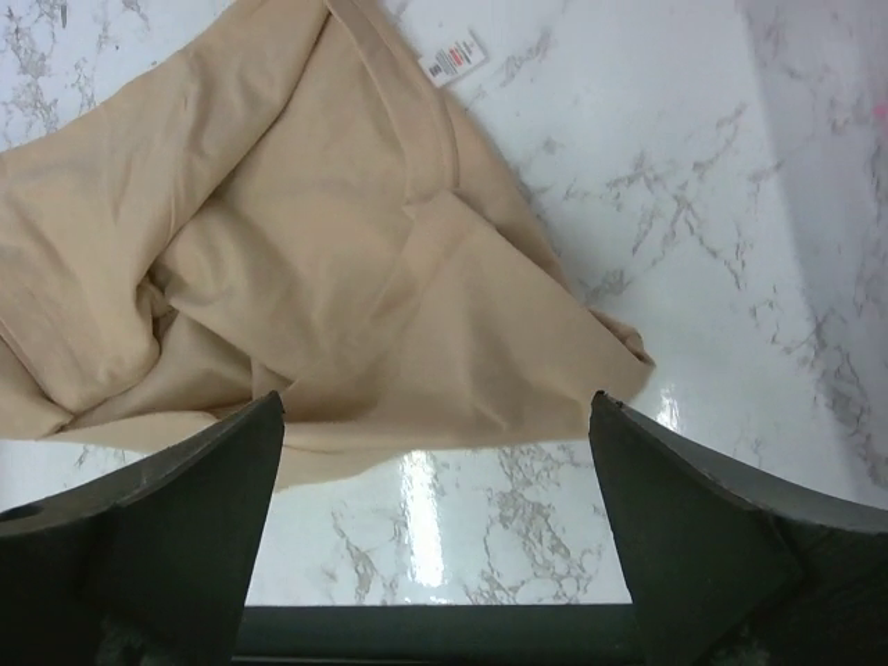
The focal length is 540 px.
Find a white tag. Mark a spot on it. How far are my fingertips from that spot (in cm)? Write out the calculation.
Where the fingertips would meet: pixel (434, 410), depth ≈ 14.9 cm
White tag: pixel (464, 54), depth ≈ 31.3 cm
Forward = object depth - fingertip depth = 31.3 - 14.9 = 16.4 cm
Right of the fingertips ≈ 1.5 cm
Down from the fingertips ≈ -18.3 cm
Total distance = √(forward² + right² + down²) = √(16.4² + 1.5² + (-18.3)²) = 24.6 cm
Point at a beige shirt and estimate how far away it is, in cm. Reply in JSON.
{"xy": [279, 215], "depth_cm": 33.9}
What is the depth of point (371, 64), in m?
0.31
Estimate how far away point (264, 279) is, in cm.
33.5
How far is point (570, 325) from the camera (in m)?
0.25
